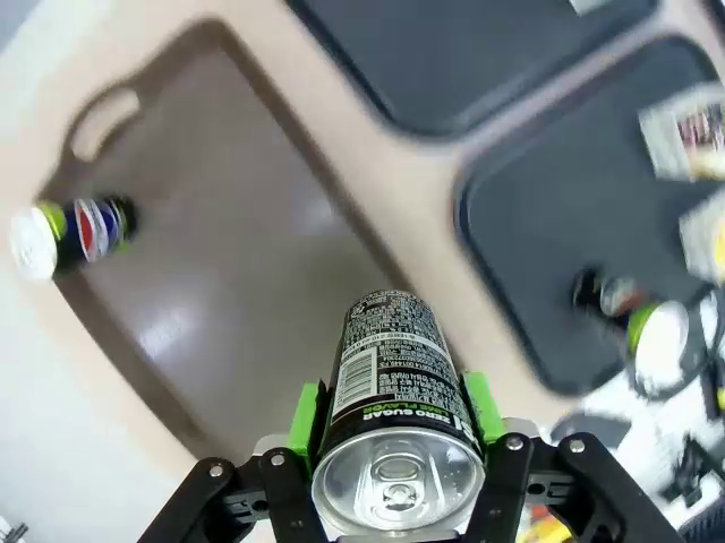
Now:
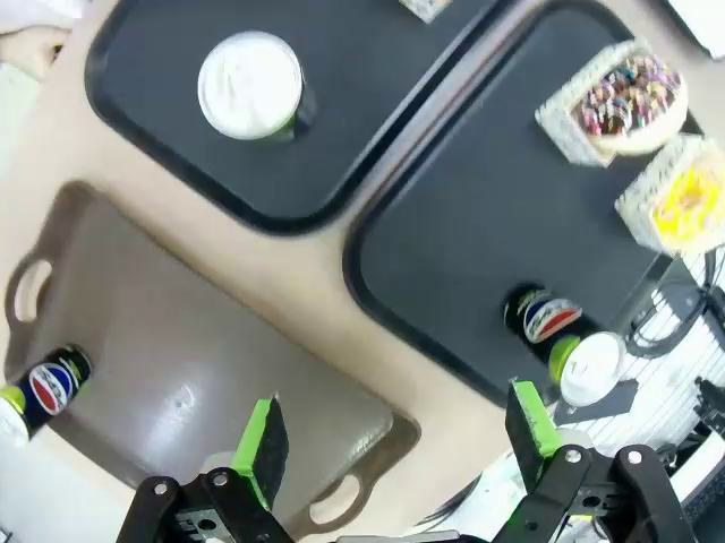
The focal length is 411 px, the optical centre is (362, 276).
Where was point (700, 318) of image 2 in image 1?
[699, 377]
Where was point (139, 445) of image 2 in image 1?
[155, 332]
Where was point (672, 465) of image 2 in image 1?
hidden
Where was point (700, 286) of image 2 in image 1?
[708, 346]
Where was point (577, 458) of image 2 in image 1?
on the gripper
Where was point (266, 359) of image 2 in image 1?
[343, 267]
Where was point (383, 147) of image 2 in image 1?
[519, 103]
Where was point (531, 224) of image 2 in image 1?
[615, 216]
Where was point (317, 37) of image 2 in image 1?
out of view
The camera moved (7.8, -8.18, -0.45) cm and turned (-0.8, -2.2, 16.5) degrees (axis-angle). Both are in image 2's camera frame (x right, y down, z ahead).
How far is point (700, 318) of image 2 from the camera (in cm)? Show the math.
Match in image 1: (699, 377)
Lens distortion: too large to triangulate
Depth ≈ 53.5 cm
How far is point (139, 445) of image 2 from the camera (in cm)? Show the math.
Match in image 1: (155, 332)
Lens distortion: too large to triangulate
Depth ≈ 37.7 cm
